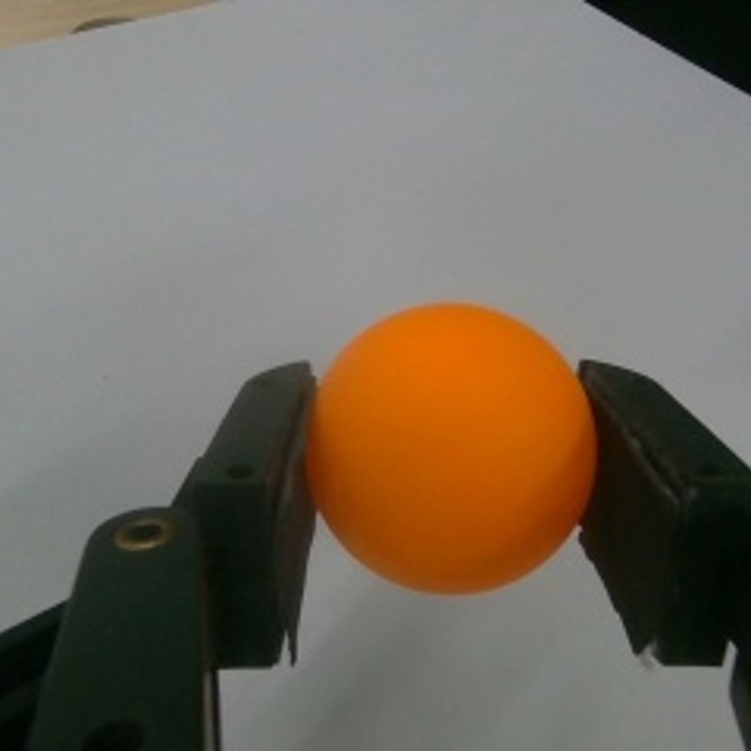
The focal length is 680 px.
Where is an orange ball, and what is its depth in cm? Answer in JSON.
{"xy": [455, 449], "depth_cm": 7.2}
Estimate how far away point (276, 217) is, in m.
0.239
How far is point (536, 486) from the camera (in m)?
0.075
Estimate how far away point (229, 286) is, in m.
0.215
